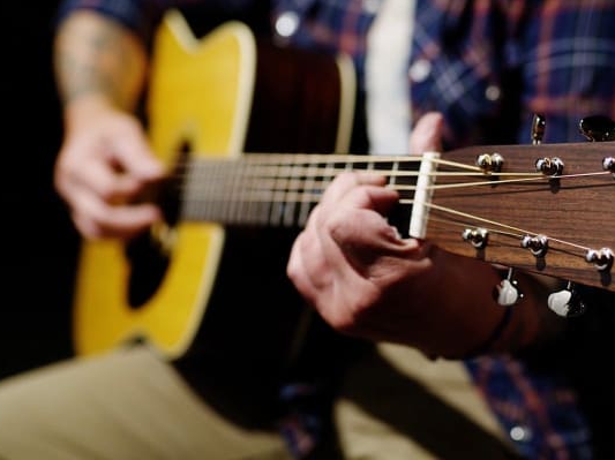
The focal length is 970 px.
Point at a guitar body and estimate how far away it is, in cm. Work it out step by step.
Position in the image: (205, 128)
Edge pixels: (105, 349), (275, 48)
Span in the image = √((275 − 105)² + (349 − 48)²) = 346 px
True span ≈ 28.8 cm
Depth = focal length × true span ÷ span in the image = 970 × 28.8 ÷ 346 = 80.7 cm
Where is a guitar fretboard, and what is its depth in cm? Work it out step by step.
Position in the image: (274, 186)
Edge pixels: (177, 197), (417, 167)
Span in the image = √((417 − 177)² + (197 − 167)²) = 242 px
True span ≈ 17.1 cm
Depth = focal length × true span ÷ span in the image = 970 × 17.1 ÷ 242 = 68.5 cm
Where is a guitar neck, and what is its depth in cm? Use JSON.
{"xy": [495, 204], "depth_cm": 52.0}
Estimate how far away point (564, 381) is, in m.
0.676
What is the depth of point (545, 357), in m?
0.666
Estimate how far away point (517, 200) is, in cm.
51.2
